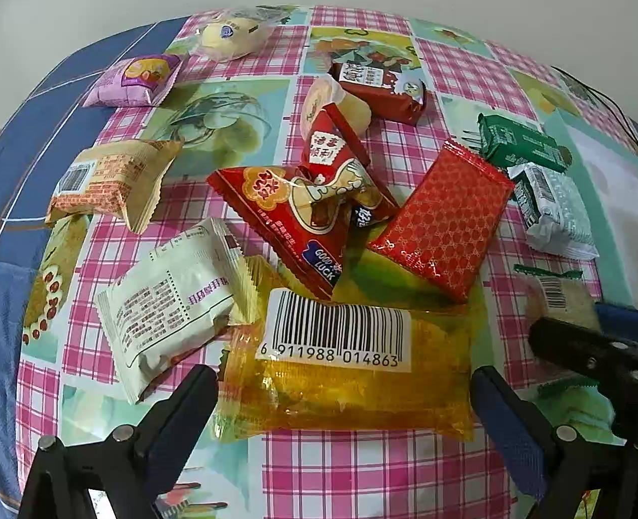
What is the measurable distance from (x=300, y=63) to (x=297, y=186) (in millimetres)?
192

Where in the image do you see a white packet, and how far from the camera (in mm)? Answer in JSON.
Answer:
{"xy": [168, 303], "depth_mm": 124}

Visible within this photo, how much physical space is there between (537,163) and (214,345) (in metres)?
0.245

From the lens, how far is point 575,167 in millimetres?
187

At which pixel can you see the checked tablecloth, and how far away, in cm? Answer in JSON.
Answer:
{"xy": [384, 489], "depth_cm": 10.6}

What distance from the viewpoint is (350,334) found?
0.118 m

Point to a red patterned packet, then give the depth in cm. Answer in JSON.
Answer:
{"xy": [444, 222], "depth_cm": 15.8}

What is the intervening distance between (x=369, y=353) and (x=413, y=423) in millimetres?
35

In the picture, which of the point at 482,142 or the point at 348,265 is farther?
the point at 482,142

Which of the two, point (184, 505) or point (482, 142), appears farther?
point (482, 142)

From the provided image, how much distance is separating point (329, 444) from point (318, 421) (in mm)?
20

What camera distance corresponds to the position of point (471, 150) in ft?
0.677

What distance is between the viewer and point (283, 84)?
22.6 cm

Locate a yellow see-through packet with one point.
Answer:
[353, 383]

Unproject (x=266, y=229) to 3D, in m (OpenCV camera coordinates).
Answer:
(-0.021, -0.012, 0.122)

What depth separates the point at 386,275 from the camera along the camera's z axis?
0.155 m

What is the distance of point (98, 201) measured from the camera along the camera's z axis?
0.130 meters

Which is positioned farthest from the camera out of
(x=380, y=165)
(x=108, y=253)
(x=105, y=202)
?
(x=380, y=165)

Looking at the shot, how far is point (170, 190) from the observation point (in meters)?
0.174

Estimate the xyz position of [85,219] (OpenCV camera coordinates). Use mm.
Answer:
(-159, -30, 164)

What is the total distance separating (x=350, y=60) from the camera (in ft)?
0.807
